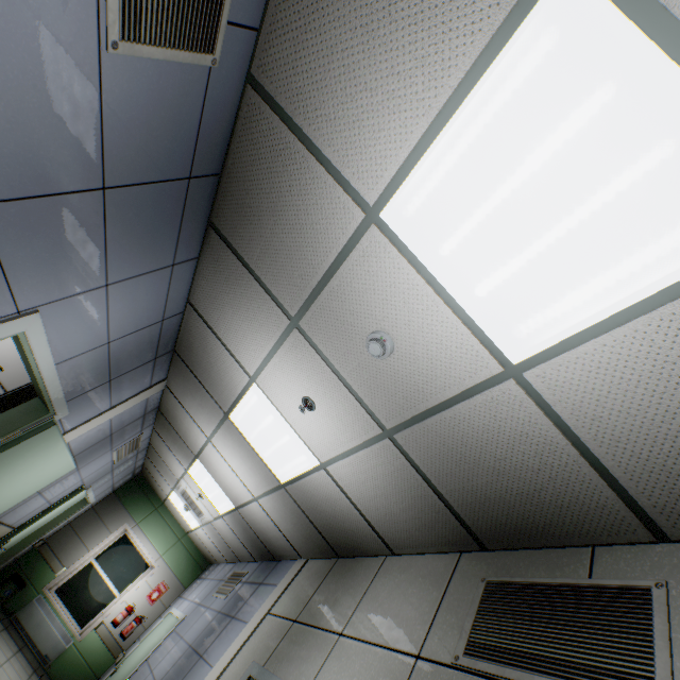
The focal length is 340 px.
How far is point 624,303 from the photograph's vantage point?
122cm

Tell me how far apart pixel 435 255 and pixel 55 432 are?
3896mm

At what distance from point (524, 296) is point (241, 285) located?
6.32 feet

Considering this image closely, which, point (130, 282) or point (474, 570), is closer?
point (474, 570)

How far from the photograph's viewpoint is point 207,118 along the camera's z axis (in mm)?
1816

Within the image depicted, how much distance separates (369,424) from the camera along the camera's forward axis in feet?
7.84

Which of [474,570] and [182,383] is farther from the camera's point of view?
[182,383]

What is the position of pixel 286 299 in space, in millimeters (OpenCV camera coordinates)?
(-369, -281, 2338)

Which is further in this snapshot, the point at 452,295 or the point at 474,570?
the point at 474,570

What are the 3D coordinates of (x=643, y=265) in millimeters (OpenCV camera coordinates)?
(1020, -252, 1144)

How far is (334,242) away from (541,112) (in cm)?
105

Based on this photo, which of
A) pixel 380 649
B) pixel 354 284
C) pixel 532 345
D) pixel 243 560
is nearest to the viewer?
pixel 532 345

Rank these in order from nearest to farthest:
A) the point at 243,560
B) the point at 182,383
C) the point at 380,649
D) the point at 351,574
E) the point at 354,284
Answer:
the point at 354,284
the point at 380,649
the point at 351,574
the point at 182,383
the point at 243,560

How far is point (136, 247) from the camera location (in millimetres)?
2223

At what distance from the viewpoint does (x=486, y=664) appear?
1.62 meters

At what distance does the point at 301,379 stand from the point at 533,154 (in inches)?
79.0

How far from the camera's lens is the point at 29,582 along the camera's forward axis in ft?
23.5

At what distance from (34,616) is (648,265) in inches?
430

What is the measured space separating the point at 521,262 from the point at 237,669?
171 inches

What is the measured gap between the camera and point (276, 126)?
5.83 feet

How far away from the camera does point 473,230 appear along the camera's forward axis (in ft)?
4.65

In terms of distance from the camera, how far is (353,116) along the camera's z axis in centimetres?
151

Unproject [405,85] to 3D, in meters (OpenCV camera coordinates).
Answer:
(0.26, -1.00, 1.34)
